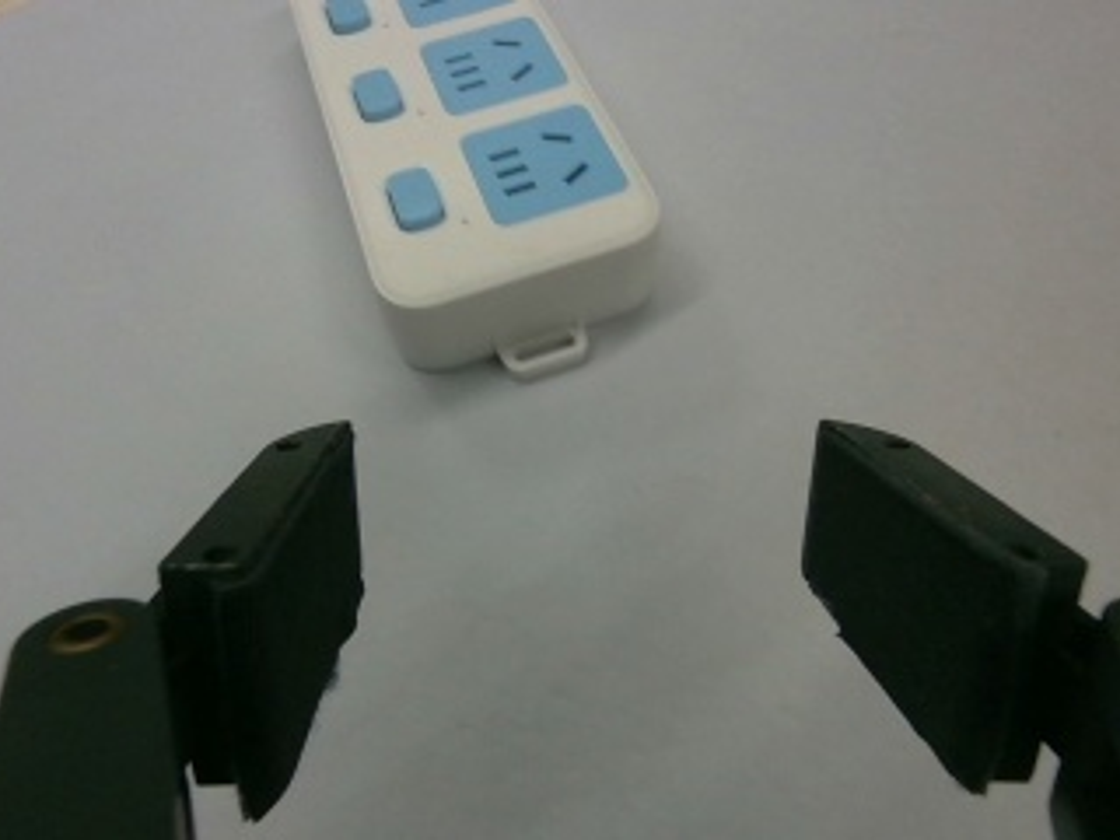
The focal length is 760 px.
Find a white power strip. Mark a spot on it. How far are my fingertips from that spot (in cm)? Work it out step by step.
Where the fingertips would meet: at (590, 471), depth ≈ 11.4 cm
White power strip: at (495, 183), depth ≈ 18.7 cm
Ahead = object depth − fingertip depth = 18.7 − 11.4 = 7.3 cm
Right of the fingertips ≈ -1.7 cm
Down from the fingertips ≈ -6.6 cm
Straight-line distance = √(ahead² + right² + down²) = √(7.3² + (-1.7)² + (-6.6)²) = 10.0 cm
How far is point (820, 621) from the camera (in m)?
0.158
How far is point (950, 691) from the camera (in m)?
0.074
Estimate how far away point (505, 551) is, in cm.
17.0
